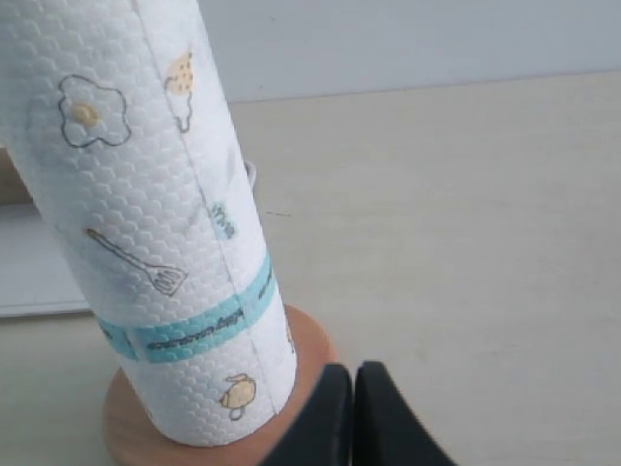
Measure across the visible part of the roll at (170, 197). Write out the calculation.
True size ~ 6.7 cm
Opposite edges: (53, 233), (247, 174)
Size in the image = sqrt((247 - 53)**2 + (233 - 174)**2) = 203 px
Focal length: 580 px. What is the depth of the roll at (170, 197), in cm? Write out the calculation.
Distance from the camera = focal length * true size / size in the image = 580 * 6.7 / 203 = 19.1 cm
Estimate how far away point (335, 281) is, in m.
0.404
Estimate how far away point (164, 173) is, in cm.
18.2
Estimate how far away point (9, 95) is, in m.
0.159
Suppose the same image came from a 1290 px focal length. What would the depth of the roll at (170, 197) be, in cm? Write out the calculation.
Distance from the camera = focal length * true size / size in the image = 1290 * 6.7 / 203 = 42.6 cm
